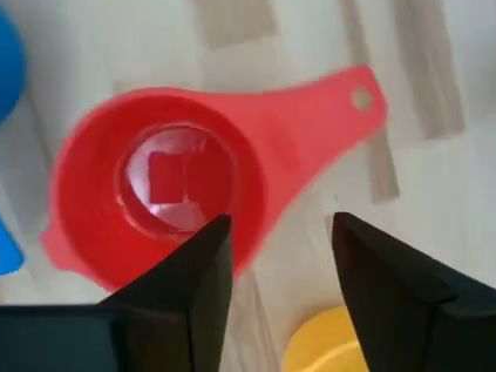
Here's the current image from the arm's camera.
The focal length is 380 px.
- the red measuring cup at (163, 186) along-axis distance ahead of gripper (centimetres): 8.5
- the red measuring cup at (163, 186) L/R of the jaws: left
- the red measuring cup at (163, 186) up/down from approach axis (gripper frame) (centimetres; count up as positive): -2.2
